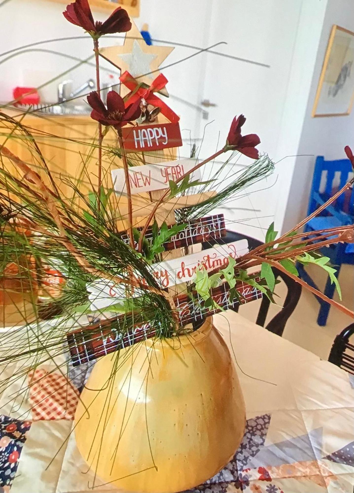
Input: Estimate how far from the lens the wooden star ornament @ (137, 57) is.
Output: 76.4 centimeters
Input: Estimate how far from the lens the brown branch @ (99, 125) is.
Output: 68.4 centimeters
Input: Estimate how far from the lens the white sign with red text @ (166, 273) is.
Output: 77.9 centimeters
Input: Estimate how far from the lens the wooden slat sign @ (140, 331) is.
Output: 78.9 centimeters
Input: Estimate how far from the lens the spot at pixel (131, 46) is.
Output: 75.7 centimeters
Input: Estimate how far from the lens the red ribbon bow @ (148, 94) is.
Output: 77.9 centimeters
